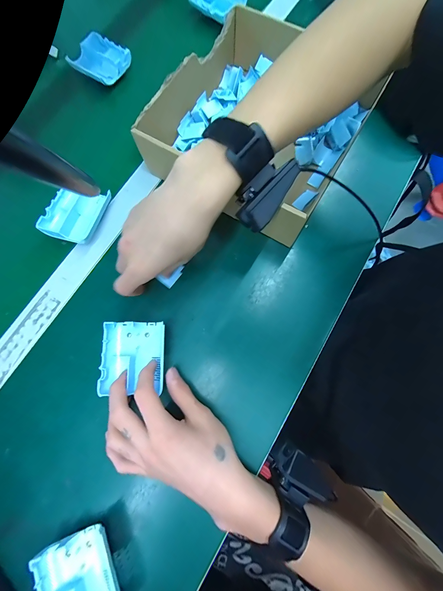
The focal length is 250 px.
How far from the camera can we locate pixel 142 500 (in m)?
0.26

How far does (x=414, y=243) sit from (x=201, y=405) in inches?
49.98

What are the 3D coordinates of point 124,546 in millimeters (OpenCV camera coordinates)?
(-98, 254, 257)

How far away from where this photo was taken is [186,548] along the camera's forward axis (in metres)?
0.28

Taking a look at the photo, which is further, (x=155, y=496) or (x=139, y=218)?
(x=155, y=496)

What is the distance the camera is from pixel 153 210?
221 mm

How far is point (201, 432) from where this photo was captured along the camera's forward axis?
242mm

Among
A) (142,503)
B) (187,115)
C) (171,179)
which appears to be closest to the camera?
(171,179)

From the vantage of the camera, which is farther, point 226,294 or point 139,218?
point 226,294

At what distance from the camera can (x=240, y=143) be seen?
0.640ft

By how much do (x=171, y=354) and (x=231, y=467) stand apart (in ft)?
0.44

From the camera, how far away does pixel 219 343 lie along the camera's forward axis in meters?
0.32

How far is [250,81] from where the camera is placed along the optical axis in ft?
1.23

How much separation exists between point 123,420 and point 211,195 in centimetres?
22.0

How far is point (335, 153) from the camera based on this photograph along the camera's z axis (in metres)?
0.35

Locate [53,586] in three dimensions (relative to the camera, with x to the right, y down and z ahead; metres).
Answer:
(-0.154, 0.268, 0.234)

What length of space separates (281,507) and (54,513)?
0.24 metres

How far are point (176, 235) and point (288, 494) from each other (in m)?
0.27

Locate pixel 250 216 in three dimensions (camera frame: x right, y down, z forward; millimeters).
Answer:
(28, -75, 240)

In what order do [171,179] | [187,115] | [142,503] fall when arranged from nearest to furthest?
1. [171,179]
2. [142,503]
3. [187,115]

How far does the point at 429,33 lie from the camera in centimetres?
17.5

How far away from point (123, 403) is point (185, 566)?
203mm

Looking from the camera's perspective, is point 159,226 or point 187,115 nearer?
point 159,226
